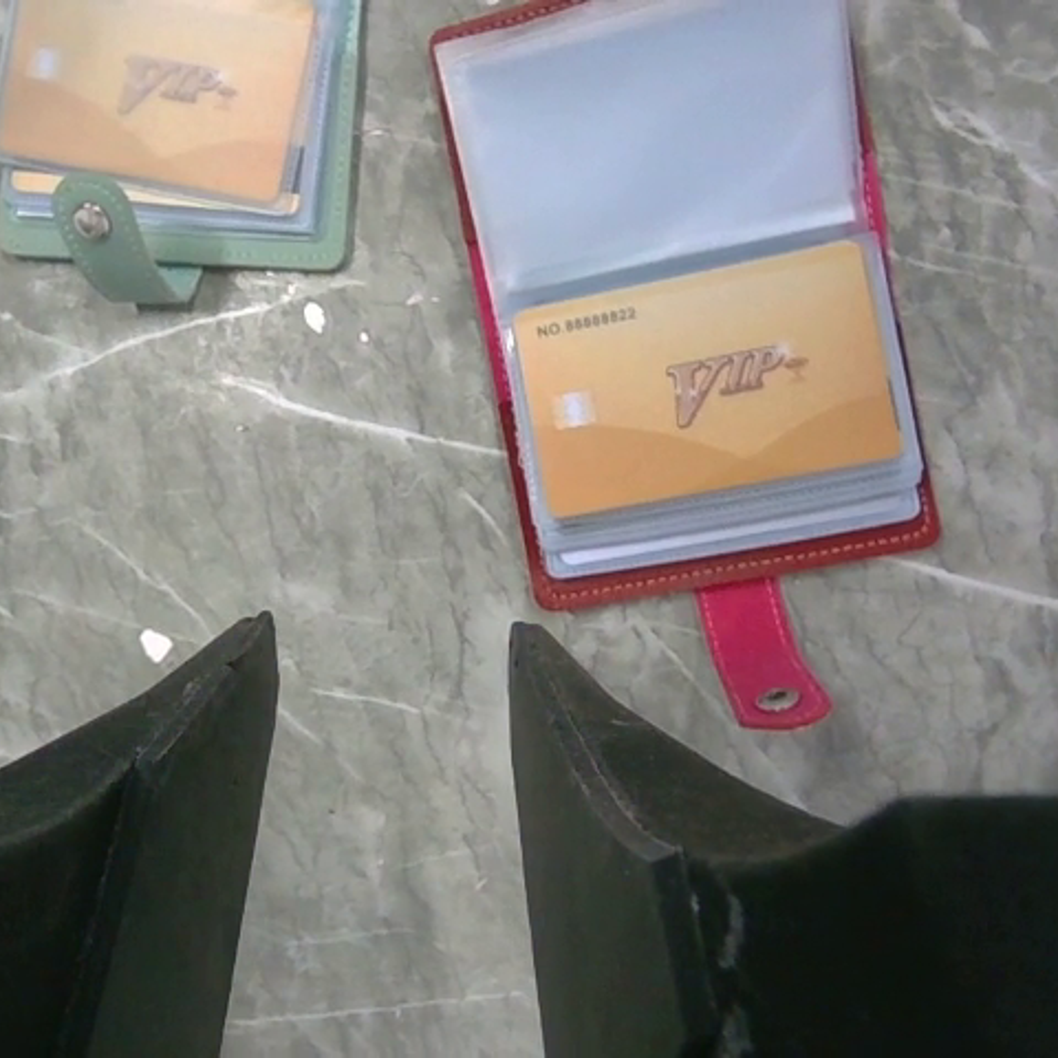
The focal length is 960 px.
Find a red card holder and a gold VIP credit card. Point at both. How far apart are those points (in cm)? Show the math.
Red card holder: at (578, 594), depth ≈ 25.6 cm
Gold VIP credit card: at (706, 386), depth ≈ 23.6 cm
Offset in the image plane ≈ 6.0 cm
Depth offset = 25.6 − 23.6 = 2.0 cm
Straight-line distance = √(offset in the image plane² + depth offset²) = √(6.0² + 2.0²) = 6.3 cm
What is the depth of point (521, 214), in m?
0.241
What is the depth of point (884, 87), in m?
0.241
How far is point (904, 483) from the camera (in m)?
0.234
